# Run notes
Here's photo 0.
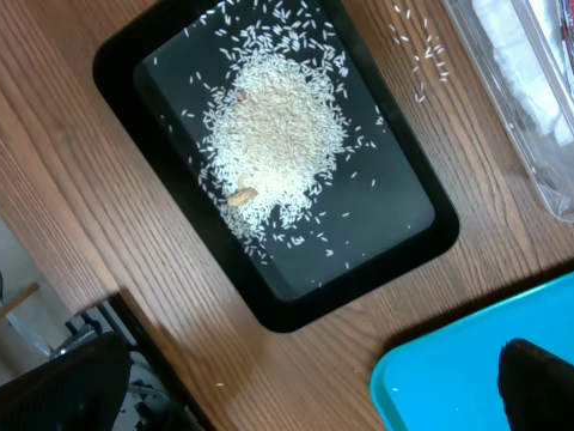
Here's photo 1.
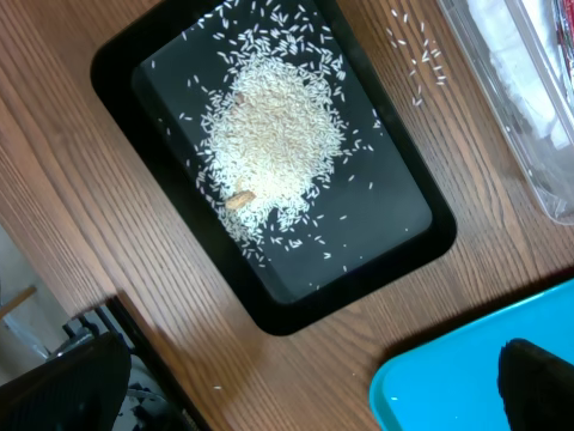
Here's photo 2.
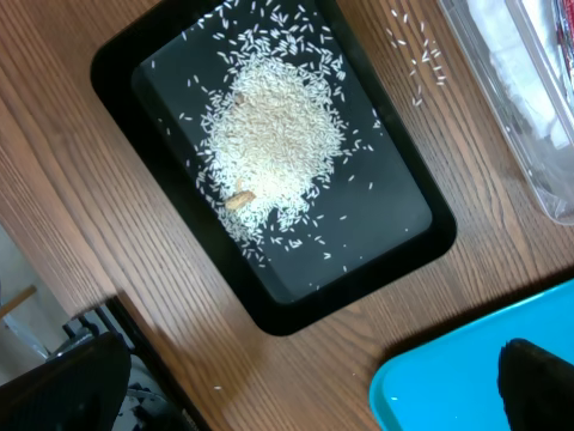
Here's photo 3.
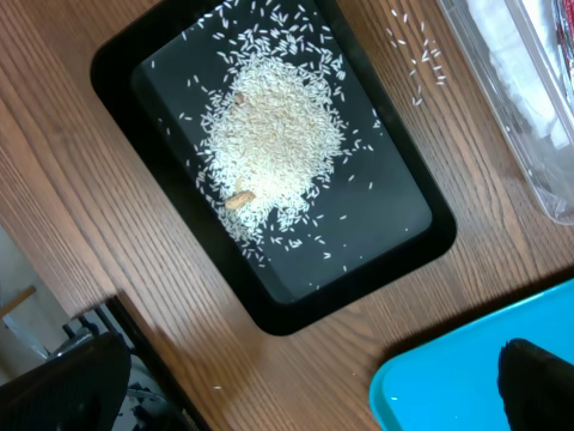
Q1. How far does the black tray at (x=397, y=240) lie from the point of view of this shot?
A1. 0.34 m

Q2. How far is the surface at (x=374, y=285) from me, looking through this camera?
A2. 0.35 m

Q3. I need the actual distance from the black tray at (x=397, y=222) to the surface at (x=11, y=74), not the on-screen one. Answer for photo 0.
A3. 0.36 m

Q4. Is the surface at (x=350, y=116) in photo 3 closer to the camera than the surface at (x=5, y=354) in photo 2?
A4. yes

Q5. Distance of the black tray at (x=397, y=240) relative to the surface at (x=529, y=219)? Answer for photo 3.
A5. 0.12 m

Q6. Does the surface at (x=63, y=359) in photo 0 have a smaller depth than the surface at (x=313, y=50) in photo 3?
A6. yes

